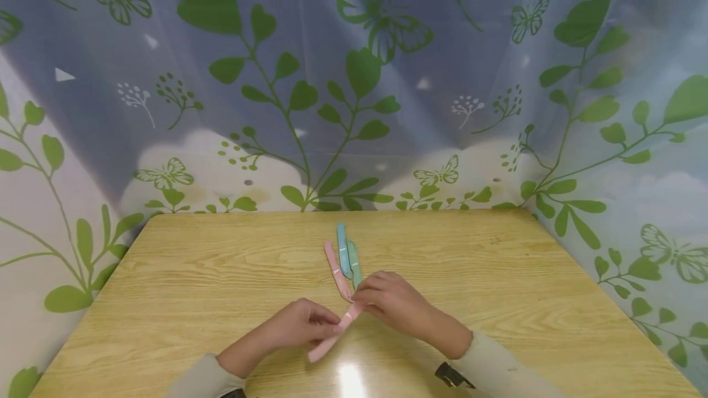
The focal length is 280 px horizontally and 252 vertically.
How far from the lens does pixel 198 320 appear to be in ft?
1.585

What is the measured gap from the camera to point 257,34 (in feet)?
1.358

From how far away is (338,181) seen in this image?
647mm

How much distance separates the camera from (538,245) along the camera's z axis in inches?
26.74

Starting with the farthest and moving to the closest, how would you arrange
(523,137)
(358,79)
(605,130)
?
(523,137) > (605,130) > (358,79)

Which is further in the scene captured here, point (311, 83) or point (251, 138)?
point (251, 138)

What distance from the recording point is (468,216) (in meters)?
0.764

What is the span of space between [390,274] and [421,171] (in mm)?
293

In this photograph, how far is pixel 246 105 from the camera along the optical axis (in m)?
0.487

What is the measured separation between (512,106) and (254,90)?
465mm

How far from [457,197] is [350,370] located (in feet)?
1.643

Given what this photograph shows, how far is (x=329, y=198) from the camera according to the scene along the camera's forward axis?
687 mm

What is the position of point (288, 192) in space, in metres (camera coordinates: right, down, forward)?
(-0.155, -0.018, 0.661)

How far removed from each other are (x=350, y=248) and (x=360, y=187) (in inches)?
6.48

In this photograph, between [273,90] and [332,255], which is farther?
[332,255]

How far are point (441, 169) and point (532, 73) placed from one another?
255mm

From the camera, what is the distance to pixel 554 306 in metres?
0.549

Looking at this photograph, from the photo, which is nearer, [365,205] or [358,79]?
[358,79]

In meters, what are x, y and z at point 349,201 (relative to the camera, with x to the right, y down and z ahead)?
(-0.011, 0.005, 0.703)

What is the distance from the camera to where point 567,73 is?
532mm

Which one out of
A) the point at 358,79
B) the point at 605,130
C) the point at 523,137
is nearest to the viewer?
the point at 358,79

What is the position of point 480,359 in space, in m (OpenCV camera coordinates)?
(0.157, 0.221, 0.345)

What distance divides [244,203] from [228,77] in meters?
0.334
